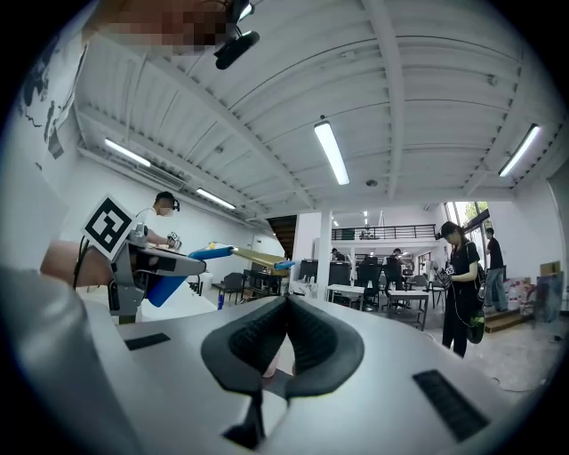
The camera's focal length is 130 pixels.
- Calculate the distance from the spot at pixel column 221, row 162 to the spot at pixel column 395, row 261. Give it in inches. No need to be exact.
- Roughly 169 inches.
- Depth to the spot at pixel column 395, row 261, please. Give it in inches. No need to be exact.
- Roughly 95 inches.
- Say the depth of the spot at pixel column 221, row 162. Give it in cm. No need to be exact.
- Roughly 256 centimetres.
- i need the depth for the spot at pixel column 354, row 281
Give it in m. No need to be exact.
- Roughly 2.87 metres.
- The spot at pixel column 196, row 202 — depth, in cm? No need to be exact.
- Roughly 400 centimetres.
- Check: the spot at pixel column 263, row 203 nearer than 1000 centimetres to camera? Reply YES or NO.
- YES.
